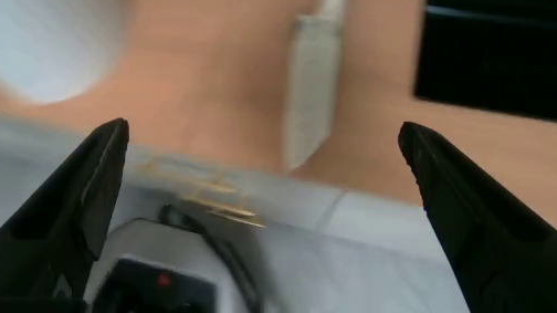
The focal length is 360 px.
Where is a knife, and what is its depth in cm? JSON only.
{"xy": [314, 85], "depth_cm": 34.1}
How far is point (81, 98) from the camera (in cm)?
38.3
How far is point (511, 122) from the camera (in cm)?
30.5
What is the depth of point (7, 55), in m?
0.308
